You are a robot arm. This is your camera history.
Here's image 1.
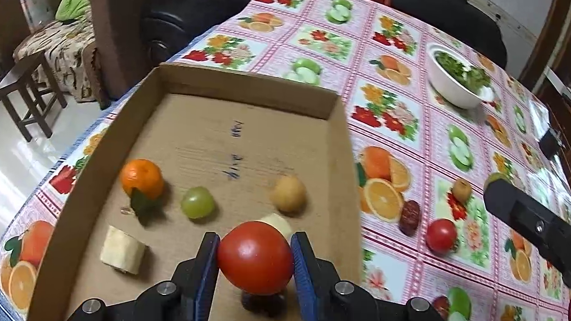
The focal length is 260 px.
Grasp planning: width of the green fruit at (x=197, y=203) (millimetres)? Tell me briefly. Somewhere near 25mm.
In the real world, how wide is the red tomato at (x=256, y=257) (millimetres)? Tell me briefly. Approximately 32mm.
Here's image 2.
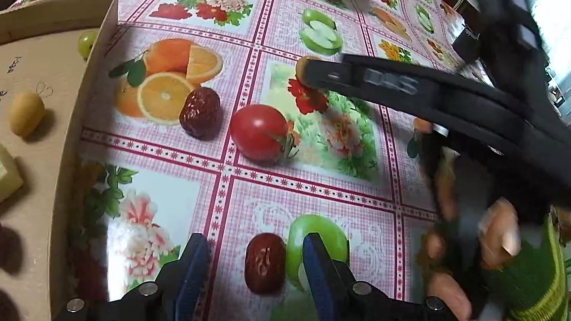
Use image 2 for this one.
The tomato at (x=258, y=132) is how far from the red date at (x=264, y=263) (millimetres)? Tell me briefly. Approximately 66mm.
